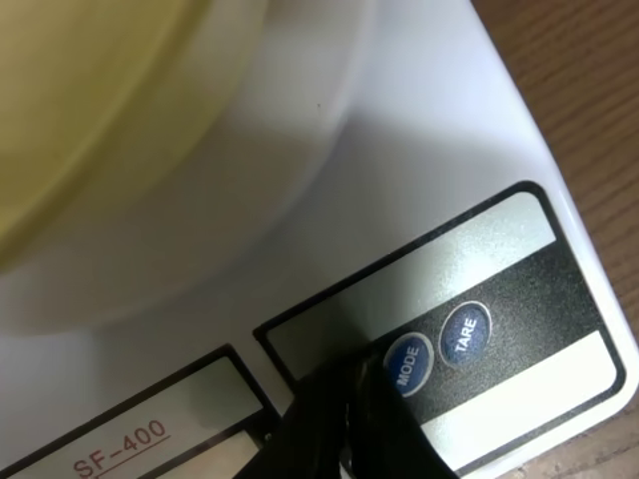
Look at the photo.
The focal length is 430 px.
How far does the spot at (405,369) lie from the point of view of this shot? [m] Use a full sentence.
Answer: The z-distance from the camera to the spot at (405,369) is 0.094 m.
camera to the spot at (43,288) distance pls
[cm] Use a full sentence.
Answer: The camera is separated from the spot at (43,288) by 8.6 cm.
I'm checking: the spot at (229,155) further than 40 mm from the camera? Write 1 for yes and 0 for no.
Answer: 1
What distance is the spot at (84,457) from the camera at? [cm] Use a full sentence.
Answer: Along the camera's viewing axis, the spot at (84,457) is 9.8 cm out.
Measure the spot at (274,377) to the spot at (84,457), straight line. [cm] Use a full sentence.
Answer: The estimated distance from the spot at (84,457) to the spot at (274,377) is 4.6 cm.
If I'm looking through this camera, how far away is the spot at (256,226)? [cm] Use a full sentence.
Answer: Measured from the camera, the spot at (256,226) is 8.6 cm away.
